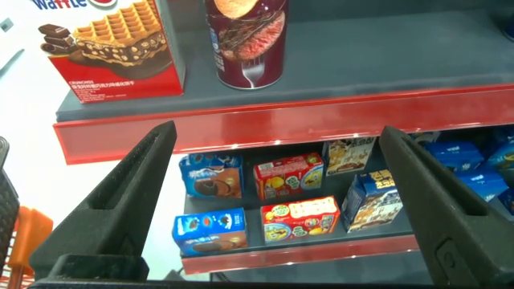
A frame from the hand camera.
(1) I'd like to know which is nearer the camera: the waffle box at 108,45 or the orange box at 297,219.
Solution: waffle box
(2) What's the physical length of the orange box at 297,219 (cm)?
Solution: 13.8
